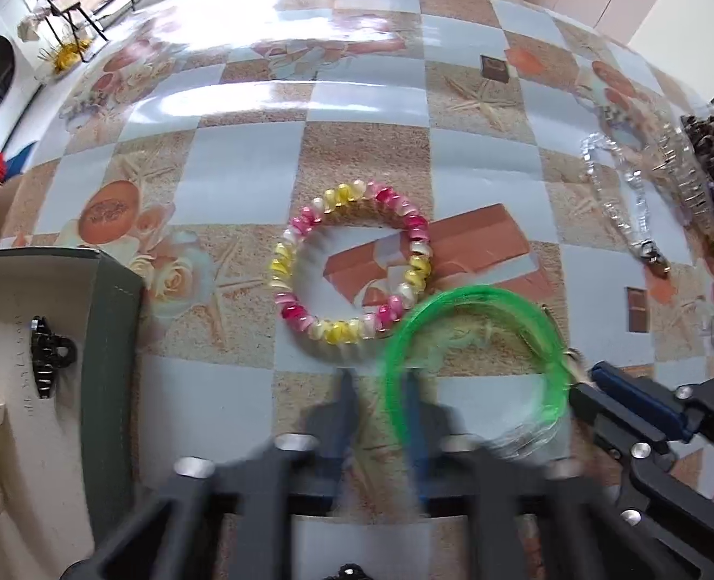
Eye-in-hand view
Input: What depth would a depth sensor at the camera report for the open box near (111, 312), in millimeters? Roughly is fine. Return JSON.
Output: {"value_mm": 114}
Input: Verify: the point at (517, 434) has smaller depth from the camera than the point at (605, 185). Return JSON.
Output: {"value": true}
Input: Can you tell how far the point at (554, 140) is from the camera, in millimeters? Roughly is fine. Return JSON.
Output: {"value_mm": 164}
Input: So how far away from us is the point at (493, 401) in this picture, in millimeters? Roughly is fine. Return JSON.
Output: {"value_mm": 126}
